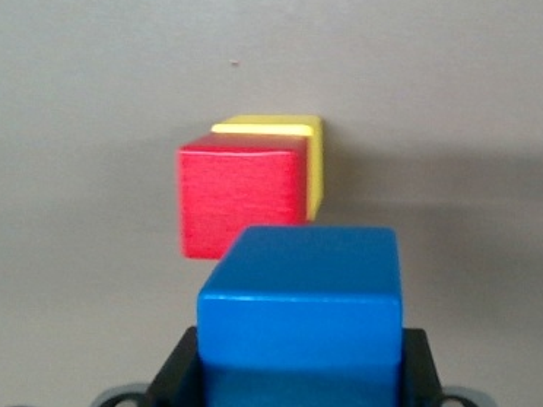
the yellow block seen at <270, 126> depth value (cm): 28.7
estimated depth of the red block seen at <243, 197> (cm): 24.0
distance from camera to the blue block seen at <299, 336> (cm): 13.7
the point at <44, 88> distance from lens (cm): 34.2
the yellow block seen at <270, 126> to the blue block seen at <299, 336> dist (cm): 16.5
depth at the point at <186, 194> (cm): 24.5
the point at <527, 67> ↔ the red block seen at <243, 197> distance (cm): 17.5
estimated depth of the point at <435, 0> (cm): 29.0
